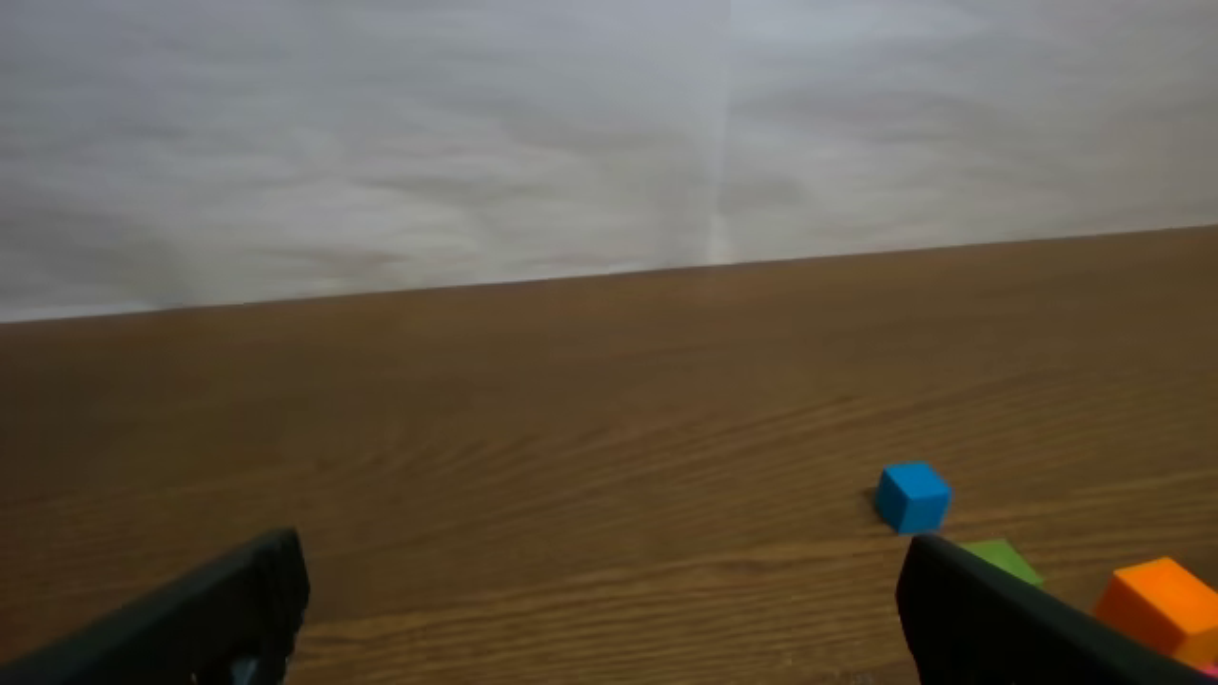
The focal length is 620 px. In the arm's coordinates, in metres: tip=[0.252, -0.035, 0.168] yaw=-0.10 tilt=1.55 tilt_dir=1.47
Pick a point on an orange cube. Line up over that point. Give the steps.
Orange cube: at (1165, 607)
Going straight down, the gripper lands: below the picture
Offset right in the picture ~ 0.208 m
Offset up in the picture ~ 0.103 m
Picture right, in the arm's axes = (cos(yaw), sin(yaw)) = (cos(-0.10), sin(-0.10)) = (0.995, -0.100)
Picture up, in the arm's axes = (-sin(yaw), cos(yaw)) = (0.100, 0.995)
Move = offset right * picture right + offset up * picture up = 0.208 * (0.995, -0.100) + 0.103 * (0.100, 0.995) = (0.217, 0.082) m
Target = tip + move = (0.252, -0.035) + (0.217, 0.082) = (0.469, 0.047) m
Distance to move = sqrt(0.217**2 + 0.082**2) = 0.232 m
Lined up to begin with (within 0.02 m)? 0.232 >= 0.02, so no
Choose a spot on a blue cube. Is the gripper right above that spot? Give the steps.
Blue cube: at (914, 497)
Going straight down, the gripper lands: below the picture
Offset right in the picture ~ 0.156 m
Offset up in the picture ~ 0.192 m
Picture right, in the arm's axes = (cos(yaw), sin(yaw)) = (cos(-0.10), sin(-0.10)) = (0.995, -0.100)
Picture up, in the arm's axes = (-sin(yaw), cos(yaw)) = (0.100, 0.995)
Move = offset right * picture right + offset up * picture up = 0.156 * (0.995, -0.100) + 0.192 * (0.100, 0.995) = (0.174, 0.175) m
Target = tip + move = (0.252, -0.035) + (0.174, 0.175) = (0.426, 0.140) m
Distance to move = sqrt(0.174**2 + 0.175**2) = 0.247 m
Lined up (within 0.02 m)? 0.247 >= 0.02, so no
